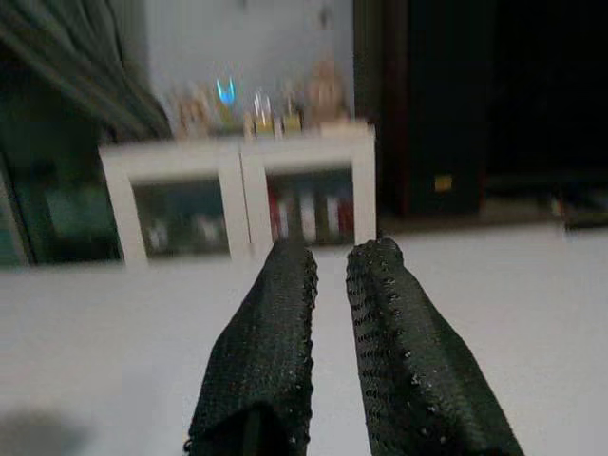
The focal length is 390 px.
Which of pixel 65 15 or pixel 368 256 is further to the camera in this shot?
pixel 65 15

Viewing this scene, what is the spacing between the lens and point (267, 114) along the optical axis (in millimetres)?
1254

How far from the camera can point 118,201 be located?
3.384 ft

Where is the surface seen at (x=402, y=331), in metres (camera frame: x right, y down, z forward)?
(0.016, 0.018, 0.064)

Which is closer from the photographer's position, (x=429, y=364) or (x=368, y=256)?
(x=429, y=364)

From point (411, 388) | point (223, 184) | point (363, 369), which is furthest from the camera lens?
point (223, 184)

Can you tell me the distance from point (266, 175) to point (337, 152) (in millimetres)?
201

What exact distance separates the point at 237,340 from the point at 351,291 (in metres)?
0.04

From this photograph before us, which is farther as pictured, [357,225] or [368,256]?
[357,225]

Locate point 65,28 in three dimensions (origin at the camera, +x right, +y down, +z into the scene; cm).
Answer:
(-72.4, -59.1, 115.8)

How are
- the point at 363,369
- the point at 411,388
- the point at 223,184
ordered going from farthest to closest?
the point at 223,184 → the point at 363,369 → the point at 411,388

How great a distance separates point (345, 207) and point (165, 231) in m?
0.53

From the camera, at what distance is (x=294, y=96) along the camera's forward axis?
126.4 cm

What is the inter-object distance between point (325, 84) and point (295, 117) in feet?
0.46

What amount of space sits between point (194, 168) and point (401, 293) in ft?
3.33

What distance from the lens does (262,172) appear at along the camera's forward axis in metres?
1.04

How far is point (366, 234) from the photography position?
1114mm

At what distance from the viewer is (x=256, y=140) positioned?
102.9cm

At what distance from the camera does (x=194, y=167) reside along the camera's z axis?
1.02m

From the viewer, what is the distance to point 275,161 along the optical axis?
103.1cm

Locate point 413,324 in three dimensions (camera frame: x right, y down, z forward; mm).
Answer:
(19, 17, 66)

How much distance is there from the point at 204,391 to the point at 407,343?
33 mm

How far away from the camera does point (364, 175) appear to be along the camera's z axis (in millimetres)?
1053
